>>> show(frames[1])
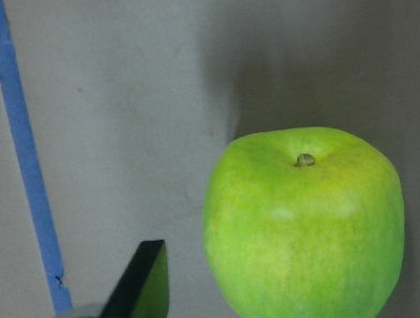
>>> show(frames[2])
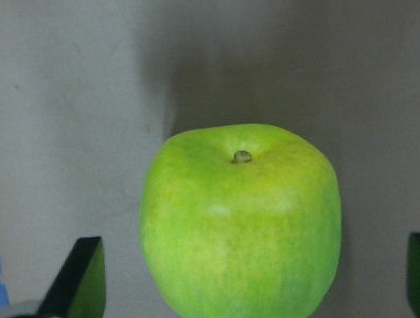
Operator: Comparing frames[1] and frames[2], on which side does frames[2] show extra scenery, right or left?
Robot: Right.
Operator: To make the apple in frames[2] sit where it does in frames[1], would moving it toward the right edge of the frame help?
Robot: Yes.
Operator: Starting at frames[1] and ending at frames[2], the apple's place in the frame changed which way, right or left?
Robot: Left.
